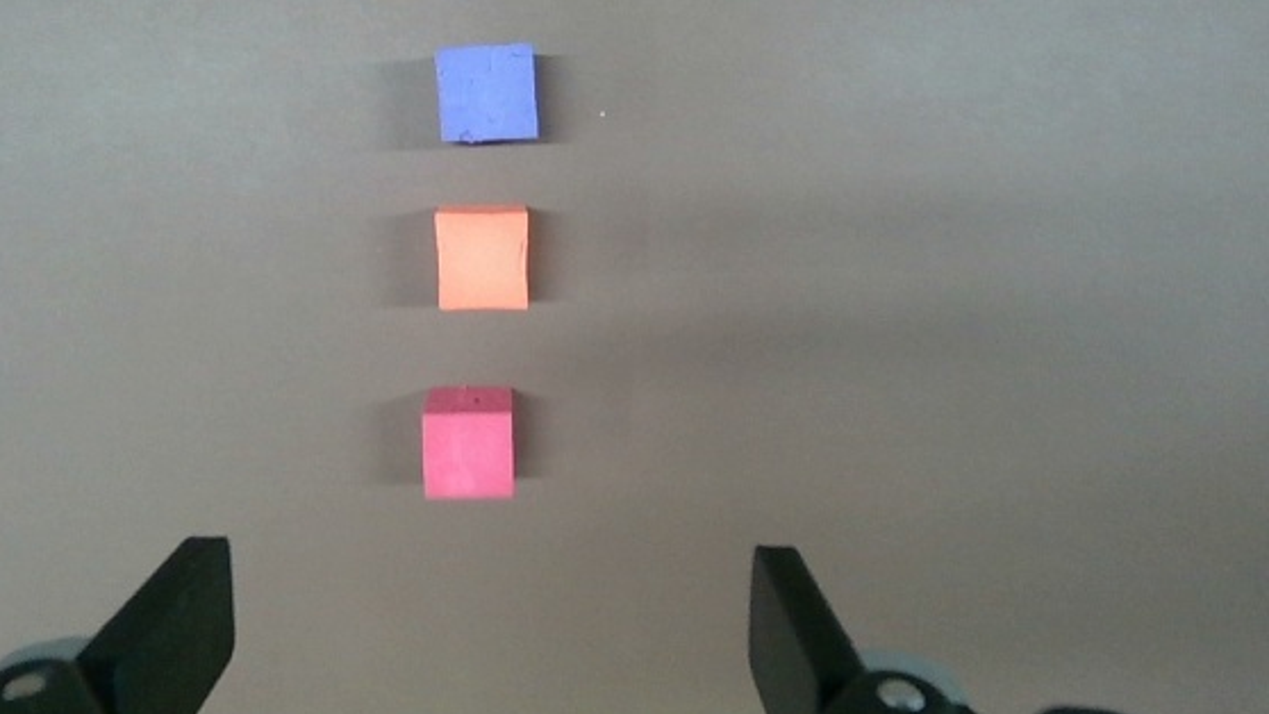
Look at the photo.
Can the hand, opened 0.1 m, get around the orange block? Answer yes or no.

yes

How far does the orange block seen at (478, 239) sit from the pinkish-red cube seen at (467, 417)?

about 0.119 m

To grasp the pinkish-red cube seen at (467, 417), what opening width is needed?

about 0.059 m

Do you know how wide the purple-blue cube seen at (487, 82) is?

about 0.060 m

